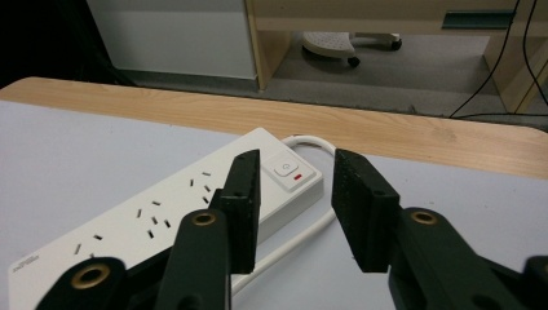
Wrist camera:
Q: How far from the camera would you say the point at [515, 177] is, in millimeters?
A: Approximately 228 mm.
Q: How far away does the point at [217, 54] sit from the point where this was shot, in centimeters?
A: Roughly 145 cm.
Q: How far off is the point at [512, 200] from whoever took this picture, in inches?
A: 8 in, roughly.
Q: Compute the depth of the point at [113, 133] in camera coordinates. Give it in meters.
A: Its depth is about 0.33 m.
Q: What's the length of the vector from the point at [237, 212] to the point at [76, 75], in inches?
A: About 61 in apart.
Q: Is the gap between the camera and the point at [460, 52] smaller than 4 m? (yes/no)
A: yes
